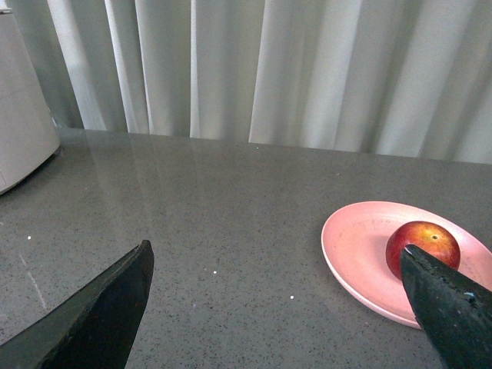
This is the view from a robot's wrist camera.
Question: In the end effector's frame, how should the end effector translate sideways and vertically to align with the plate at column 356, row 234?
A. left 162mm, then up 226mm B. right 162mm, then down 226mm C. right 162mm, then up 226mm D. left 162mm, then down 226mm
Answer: B. right 162mm, then down 226mm

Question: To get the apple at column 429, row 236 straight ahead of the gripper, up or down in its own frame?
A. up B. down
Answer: B. down

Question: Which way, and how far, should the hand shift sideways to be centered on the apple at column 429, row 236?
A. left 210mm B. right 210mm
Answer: B. right 210mm

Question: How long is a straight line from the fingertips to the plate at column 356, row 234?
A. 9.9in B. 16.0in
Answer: B. 16.0in

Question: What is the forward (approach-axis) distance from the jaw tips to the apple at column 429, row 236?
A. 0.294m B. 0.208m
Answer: B. 0.208m

